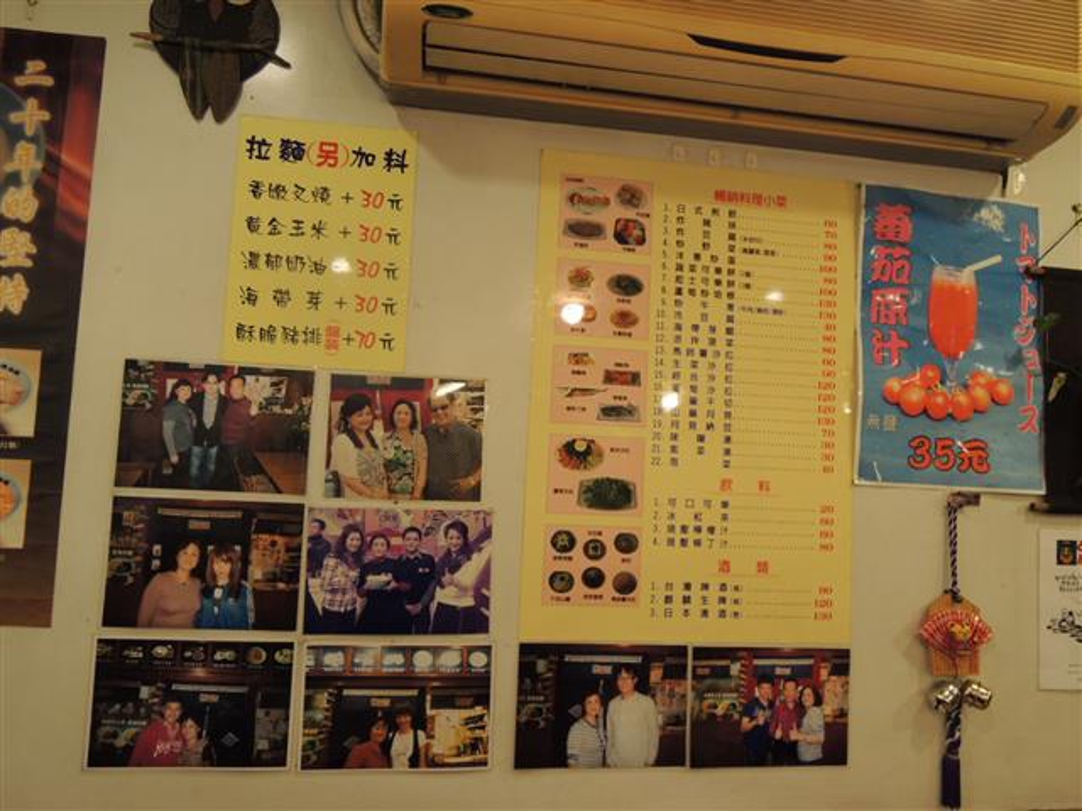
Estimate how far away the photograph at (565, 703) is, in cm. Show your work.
Endpoints: (515, 707), (686, 707)
Actual span ≈ 20.0 cm
Apparent span = 686 − 515 = 171 px
Focal length ≈ 750 px
Distance = focal length × actual span / apparent span = 750 × 20.0 / 171 = 87.7 cm
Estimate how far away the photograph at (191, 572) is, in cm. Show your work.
Endpoints: (107, 561), (300, 569)
Actual span ≈ 21.5 cm
Apparent span = √((300 − 107)² + (569 − 561)²) = 193 px
Distance = focal length × actual span / apparent span = 750 × 21.5 / 193 = 83.5 cm
